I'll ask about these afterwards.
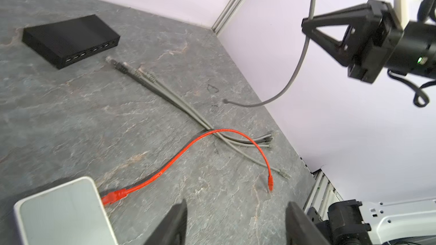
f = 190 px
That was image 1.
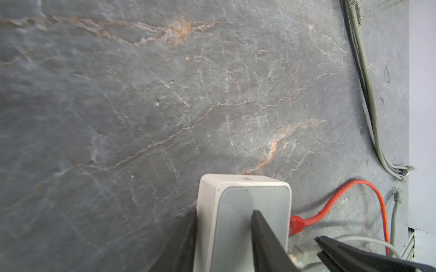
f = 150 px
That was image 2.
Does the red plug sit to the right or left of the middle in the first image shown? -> Left.
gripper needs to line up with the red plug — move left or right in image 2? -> Right.
